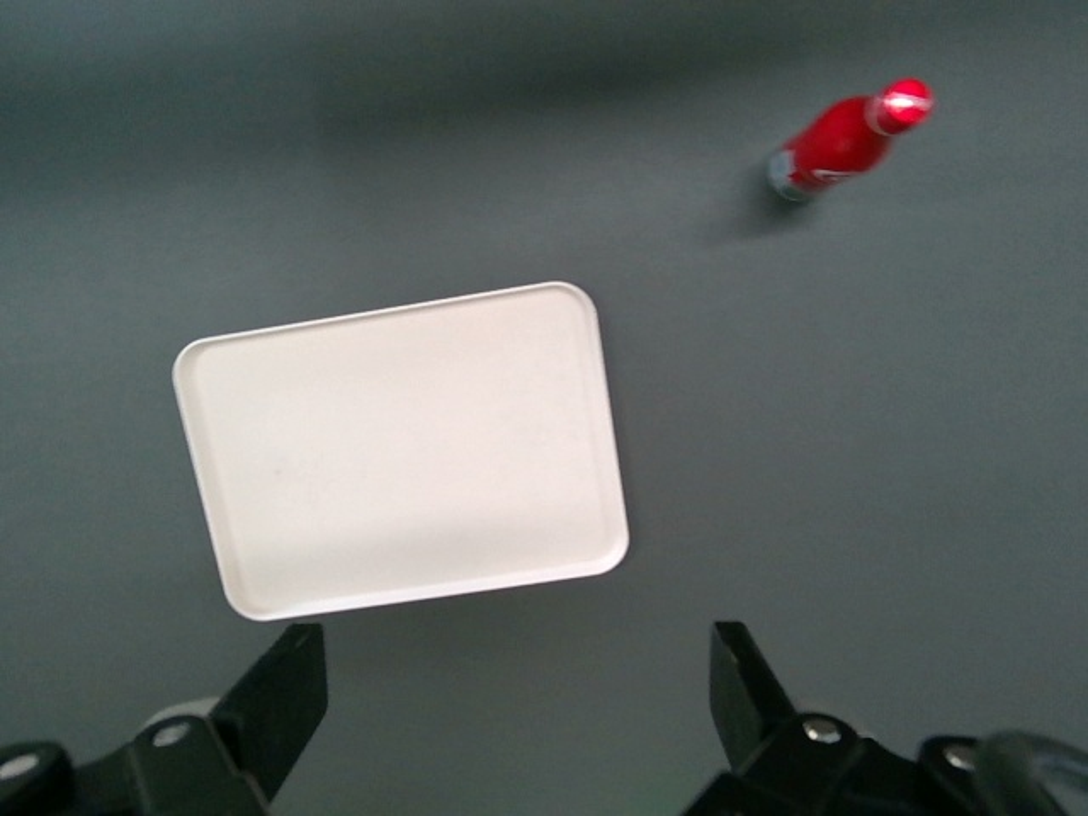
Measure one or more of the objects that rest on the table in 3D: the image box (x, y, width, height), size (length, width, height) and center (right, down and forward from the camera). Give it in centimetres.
- red bottle: [768, 78, 165, 123], [4.4, 4.3, 18.4], [20.4, -18.2, 46.6] cm

